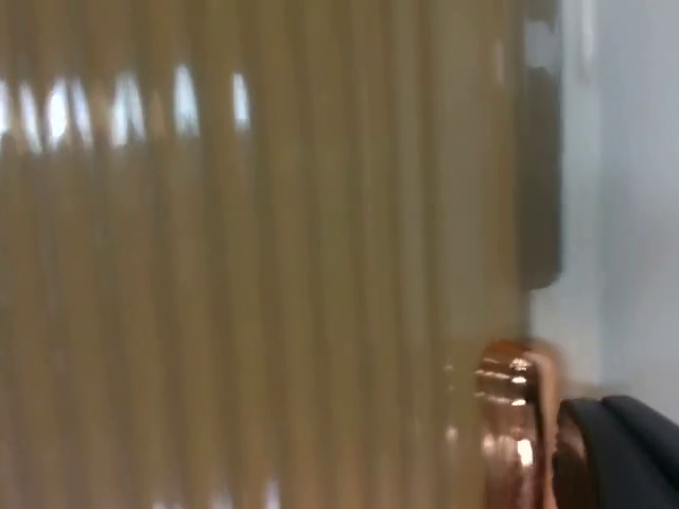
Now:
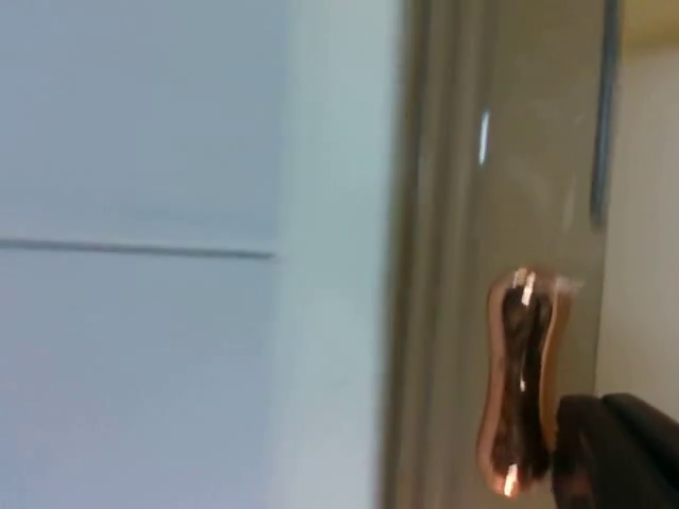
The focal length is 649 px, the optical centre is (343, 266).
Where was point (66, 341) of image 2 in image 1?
out of view
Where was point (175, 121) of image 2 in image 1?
out of view
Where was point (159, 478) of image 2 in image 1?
out of view
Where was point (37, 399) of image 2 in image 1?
out of view
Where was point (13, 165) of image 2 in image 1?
out of view
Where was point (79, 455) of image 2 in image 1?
out of view
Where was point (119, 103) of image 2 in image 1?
out of view
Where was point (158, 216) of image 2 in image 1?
out of view
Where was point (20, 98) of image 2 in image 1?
out of view
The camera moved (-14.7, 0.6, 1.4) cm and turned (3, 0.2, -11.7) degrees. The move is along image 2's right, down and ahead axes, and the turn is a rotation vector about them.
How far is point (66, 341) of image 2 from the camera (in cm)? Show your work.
In image 1: out of view, so can't triangulate
Depth ≈ 36.9 cm
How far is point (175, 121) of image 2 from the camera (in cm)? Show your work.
In image 1: out of view, so can't triangulate
Depth ≈ 39.3 cm
